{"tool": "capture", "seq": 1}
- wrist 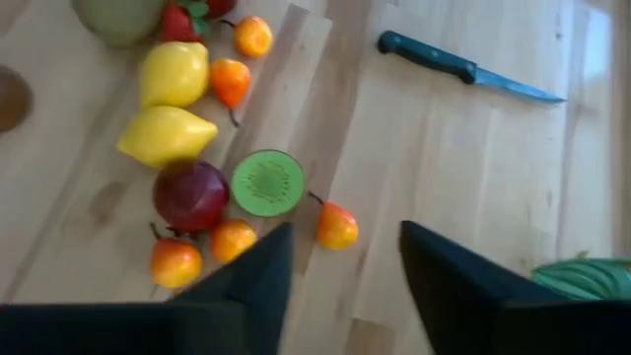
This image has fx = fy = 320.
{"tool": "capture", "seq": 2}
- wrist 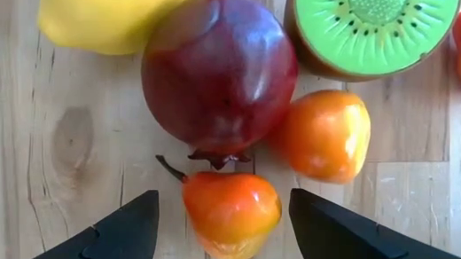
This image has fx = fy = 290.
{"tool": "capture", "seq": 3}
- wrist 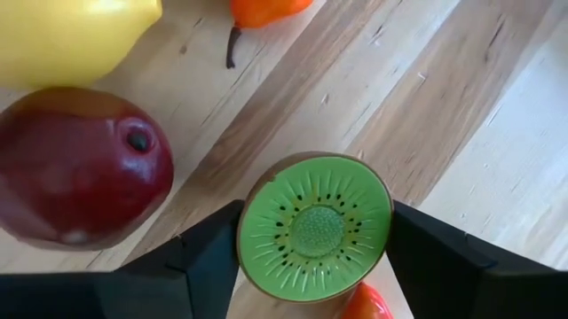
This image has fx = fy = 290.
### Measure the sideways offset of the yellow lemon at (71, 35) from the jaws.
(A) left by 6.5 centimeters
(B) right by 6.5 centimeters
A

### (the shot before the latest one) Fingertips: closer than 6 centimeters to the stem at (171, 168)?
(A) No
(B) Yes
B

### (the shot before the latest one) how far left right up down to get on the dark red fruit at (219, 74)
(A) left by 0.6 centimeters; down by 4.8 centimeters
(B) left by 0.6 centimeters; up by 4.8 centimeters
B

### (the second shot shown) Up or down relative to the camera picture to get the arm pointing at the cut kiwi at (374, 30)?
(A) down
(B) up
B

